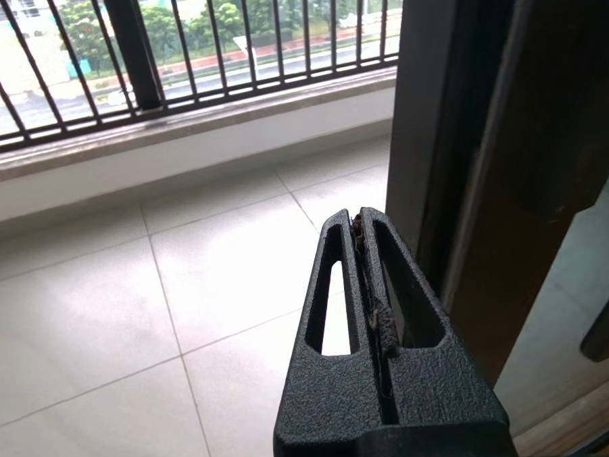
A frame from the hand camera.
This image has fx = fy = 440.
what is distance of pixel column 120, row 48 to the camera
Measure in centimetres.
The depth is 145 cm.

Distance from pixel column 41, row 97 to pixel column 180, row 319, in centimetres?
Straight line: 88 cm.

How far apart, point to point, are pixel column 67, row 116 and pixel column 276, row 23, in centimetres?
I get 81 cm.

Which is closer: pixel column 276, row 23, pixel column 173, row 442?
Pixel column 173, row 442, I think.

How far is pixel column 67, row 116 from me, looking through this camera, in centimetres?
The depth is 152 cm.

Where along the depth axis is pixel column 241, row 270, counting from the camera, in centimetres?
It's 139 cm away.

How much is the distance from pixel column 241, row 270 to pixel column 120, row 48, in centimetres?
About 84 cm.

